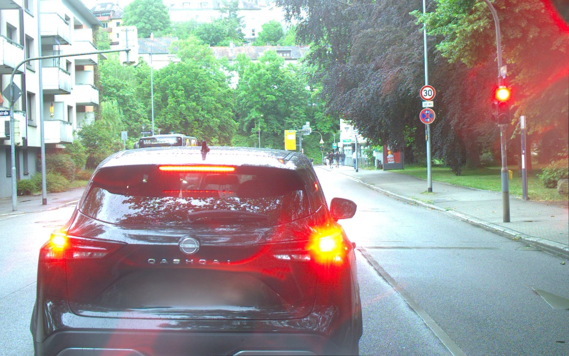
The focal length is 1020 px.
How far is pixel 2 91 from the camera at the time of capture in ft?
130

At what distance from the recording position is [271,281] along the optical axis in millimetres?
5333

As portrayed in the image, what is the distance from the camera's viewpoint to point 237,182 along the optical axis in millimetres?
5149

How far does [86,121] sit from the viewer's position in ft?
222

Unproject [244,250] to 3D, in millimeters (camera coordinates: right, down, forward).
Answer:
(-192, 375, 5071)

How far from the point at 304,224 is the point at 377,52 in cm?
4571

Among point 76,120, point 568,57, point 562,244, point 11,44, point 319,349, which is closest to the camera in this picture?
point 319,349

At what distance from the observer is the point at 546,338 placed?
8.88 metres

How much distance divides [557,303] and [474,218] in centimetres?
1449

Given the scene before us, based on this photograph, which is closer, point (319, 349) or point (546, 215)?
point (319, 349)

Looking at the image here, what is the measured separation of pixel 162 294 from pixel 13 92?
40.4m

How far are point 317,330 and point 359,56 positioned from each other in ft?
184

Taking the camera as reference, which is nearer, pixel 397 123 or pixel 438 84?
pixel 438 84

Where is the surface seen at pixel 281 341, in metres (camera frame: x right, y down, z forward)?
(-0.01, 0.83, 5.07)

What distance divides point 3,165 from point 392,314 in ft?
116

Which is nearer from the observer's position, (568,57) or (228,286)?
(228,286)

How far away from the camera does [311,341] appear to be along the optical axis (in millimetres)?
5127

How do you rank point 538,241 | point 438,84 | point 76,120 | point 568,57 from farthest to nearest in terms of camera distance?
point 76,120 → point 438,84 → point 568,57 → point 538,241

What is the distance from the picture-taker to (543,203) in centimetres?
2936

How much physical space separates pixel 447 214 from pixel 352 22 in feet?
122

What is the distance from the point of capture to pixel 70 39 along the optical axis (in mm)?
55181

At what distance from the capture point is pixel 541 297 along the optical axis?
11688mm

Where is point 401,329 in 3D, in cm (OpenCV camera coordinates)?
(109, 142, 939)
